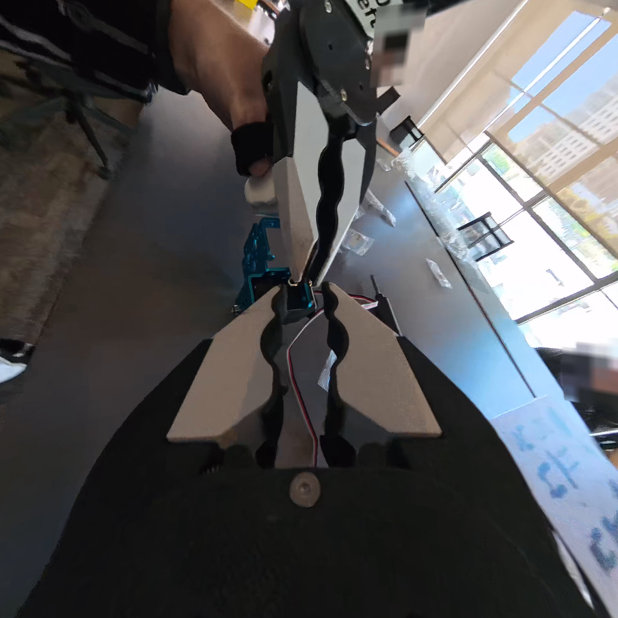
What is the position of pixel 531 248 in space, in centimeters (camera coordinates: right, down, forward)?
(266.4, -72.1, 309.9)

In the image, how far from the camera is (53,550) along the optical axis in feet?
0.299

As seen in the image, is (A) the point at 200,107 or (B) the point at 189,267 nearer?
(B) the point at 189,267

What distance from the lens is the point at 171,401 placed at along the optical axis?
7.2 centimetres

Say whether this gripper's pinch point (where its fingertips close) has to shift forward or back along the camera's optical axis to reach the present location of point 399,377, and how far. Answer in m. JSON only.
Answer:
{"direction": "back", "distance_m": 0.074}

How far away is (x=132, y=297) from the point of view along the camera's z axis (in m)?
0.151

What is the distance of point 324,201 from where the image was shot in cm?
16.6

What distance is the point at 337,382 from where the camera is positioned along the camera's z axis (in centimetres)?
7.7

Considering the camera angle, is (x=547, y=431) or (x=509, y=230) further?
(x=509, y=230)

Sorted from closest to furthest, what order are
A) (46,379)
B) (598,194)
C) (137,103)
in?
(46,379) → (137,103) → (598,194)

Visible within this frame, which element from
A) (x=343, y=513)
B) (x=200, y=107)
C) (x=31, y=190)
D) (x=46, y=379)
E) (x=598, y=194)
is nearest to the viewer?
(x=343, y=513)

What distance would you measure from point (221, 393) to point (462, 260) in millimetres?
679

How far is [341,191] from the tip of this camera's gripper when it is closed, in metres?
0.064

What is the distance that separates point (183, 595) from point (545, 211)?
4.261 m

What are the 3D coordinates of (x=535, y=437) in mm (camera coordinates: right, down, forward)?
(297, 169, 339)

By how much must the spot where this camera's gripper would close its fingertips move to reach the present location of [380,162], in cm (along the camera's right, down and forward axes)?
(18.9, -36.8, 52.3)

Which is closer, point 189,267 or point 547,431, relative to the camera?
point 189,267

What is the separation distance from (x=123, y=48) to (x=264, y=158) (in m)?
0.138

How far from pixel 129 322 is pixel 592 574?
43.7 centimetres

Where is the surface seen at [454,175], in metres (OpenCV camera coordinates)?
(2.274, -2.078, 4.038)

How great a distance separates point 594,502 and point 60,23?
26.59 inches

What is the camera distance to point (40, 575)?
8.7cm

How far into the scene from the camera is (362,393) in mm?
74

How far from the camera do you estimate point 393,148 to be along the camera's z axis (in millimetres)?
2719

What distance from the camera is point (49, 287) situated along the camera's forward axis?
1028 millimetres

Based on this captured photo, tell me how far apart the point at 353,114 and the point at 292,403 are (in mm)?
190

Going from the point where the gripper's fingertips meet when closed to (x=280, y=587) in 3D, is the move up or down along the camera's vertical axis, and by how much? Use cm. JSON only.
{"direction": "down", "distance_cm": 5.5}
